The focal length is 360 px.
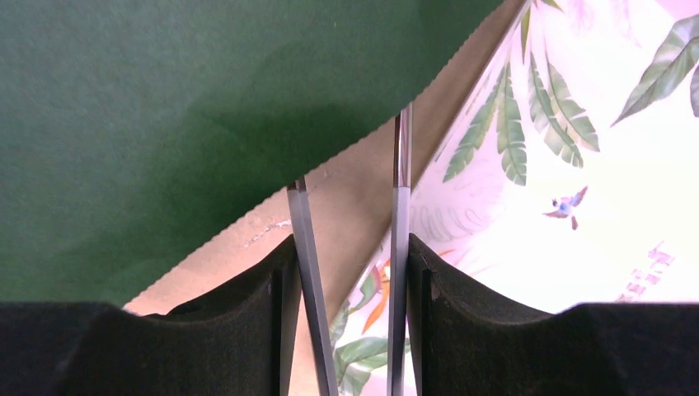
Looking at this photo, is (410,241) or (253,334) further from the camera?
(410,241)

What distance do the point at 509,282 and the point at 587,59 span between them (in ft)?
0.476

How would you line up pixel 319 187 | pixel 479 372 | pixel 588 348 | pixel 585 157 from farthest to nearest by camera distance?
pixel 585 157 → pixel 319 187 → pixel 479 372 → pixel 588 348

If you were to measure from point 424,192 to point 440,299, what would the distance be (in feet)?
0.428

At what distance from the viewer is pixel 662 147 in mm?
229

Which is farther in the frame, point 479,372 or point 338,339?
point 338,339

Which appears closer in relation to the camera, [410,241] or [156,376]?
[156,376]

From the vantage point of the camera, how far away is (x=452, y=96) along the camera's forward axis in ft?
0.637

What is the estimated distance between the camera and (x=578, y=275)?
252mm

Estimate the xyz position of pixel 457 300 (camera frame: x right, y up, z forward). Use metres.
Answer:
(0.023, -0.022, 0.079)

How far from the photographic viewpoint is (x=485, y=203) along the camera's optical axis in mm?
218

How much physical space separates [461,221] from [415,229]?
0.030m

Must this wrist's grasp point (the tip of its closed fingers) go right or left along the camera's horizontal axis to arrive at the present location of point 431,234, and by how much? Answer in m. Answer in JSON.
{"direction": "right", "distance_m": 0.048}

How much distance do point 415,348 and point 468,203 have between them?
0.387ft

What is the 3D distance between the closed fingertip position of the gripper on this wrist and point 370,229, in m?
0.065

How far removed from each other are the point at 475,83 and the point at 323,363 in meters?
0.159

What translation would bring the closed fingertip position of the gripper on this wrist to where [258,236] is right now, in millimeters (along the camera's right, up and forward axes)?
(-54, -3, 52)

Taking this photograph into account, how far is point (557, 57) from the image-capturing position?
195 millimetres

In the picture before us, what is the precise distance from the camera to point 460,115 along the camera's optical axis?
7.74 inches

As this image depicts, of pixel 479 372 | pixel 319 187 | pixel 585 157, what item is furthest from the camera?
pixel 585 157

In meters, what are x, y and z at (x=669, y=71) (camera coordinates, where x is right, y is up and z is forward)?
(0.189, 0.079, 0.212)

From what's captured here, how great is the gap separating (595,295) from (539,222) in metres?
0.088

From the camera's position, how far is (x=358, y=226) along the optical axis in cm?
21.2

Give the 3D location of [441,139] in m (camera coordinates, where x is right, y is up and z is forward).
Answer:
(0.048, 0.036, 0.201)

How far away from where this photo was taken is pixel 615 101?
211 millimetres

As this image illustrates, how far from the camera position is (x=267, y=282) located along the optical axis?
92mm

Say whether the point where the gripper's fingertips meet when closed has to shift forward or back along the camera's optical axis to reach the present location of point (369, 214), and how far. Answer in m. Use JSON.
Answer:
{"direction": "forward", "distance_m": 0.060}
